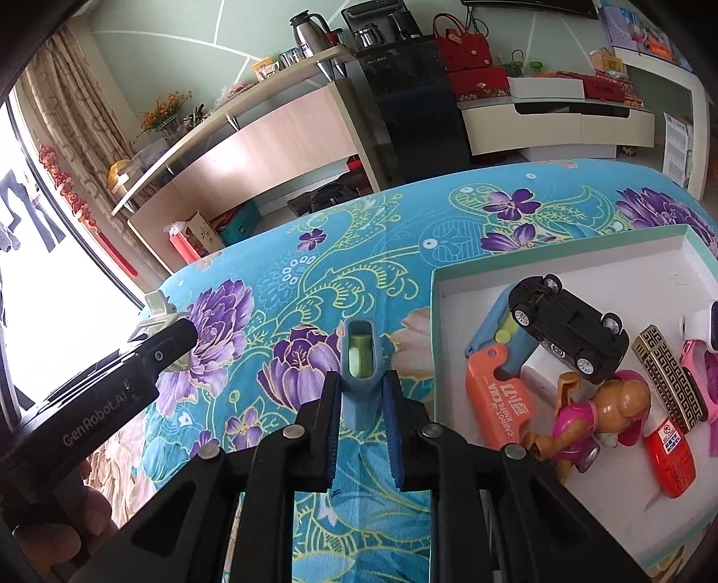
Query: The blue utility knife located at column 361, row 358 is how far from the camera? In centimeters, please.
Result: 12.1 cm
Query: Guess how far the white box located at column 561, row 256 is from the lens. In centimeters, please.
Result: 17.2 cm
Query: In three-dimensional space, how far apart are the white box located at column 561, row 256 and the blue utility knife located at column 361, row 358? In centimeters, please.
Result: 17.9 cm
Query: If I'm looking through this camera, how far away is the spot at column 169, row 375? In centimeters, please.
Result: 29.6 cm
Query: Is the spot at column 131, row 250 farther from the camera than the spot at column 514, row 254?
Result: Yes
